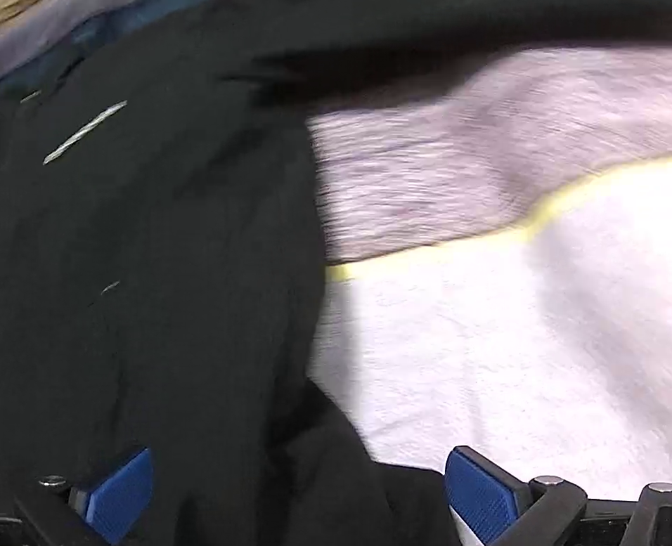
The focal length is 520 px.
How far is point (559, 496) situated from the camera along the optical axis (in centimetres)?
8.5

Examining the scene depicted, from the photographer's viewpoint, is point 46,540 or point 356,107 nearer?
point 46,540

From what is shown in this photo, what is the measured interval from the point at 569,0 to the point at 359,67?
0.148 metres

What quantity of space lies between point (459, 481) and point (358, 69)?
286 millimetres

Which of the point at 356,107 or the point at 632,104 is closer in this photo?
the point at 632,104

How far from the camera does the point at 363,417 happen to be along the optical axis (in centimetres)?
20.3

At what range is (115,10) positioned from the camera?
2.508ft

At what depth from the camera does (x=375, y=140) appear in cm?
30.0

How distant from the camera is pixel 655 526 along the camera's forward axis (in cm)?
7.2

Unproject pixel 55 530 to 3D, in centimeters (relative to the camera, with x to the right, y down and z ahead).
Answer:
(-4.4, 4.0, 6.6)

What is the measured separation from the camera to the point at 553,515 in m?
0.077

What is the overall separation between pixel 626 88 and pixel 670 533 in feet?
0.898

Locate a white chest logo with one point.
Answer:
(85, 131)

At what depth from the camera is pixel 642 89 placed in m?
0.262

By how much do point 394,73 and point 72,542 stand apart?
13.01 inches

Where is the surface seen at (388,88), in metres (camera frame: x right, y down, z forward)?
(0.036, -0.123, 0.332)

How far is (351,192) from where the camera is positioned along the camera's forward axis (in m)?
0.281

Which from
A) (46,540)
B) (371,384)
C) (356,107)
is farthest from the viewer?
(356,107)
